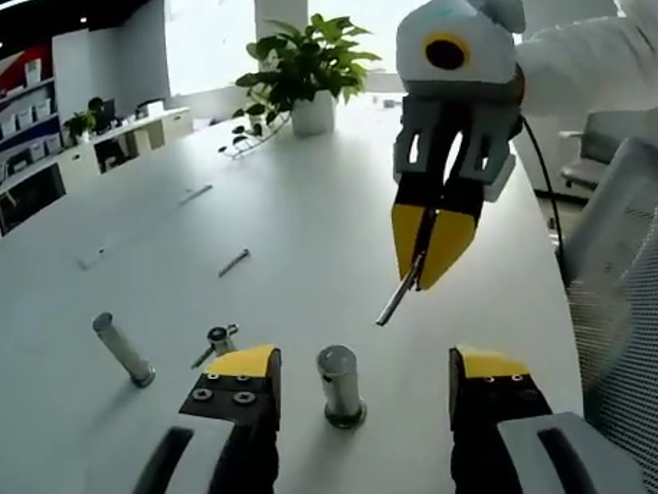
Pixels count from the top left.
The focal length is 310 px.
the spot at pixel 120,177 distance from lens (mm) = 716
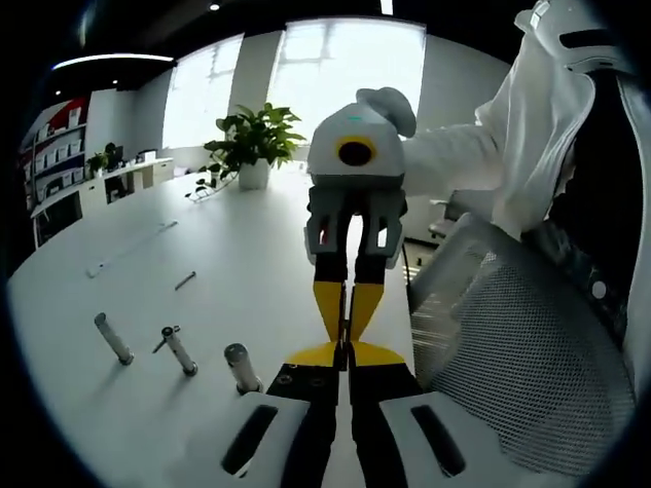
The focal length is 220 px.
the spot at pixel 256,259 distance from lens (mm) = 381
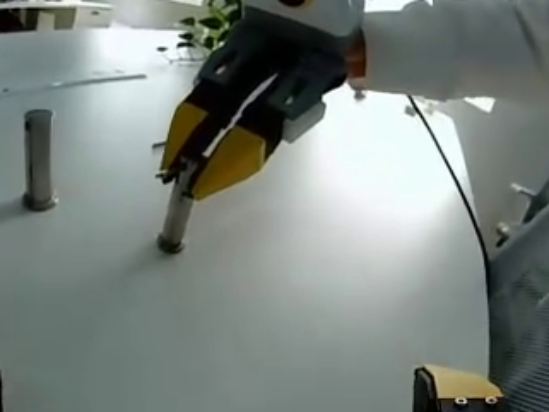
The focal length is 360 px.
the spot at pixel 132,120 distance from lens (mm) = 377
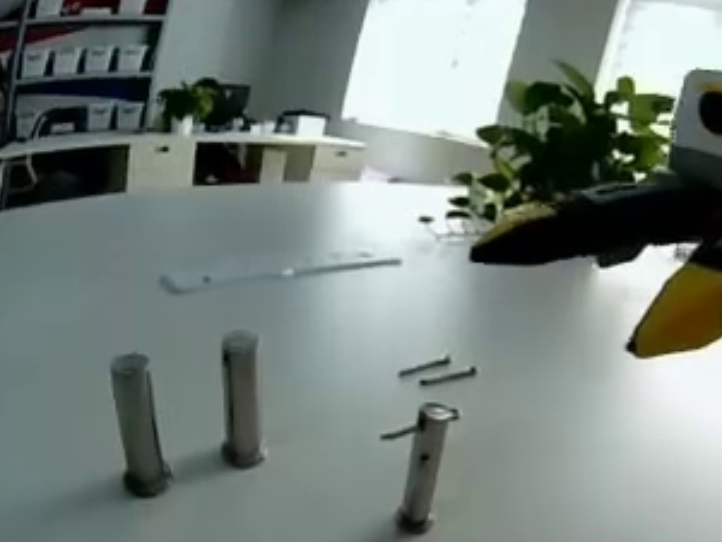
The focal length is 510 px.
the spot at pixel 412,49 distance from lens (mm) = 3745
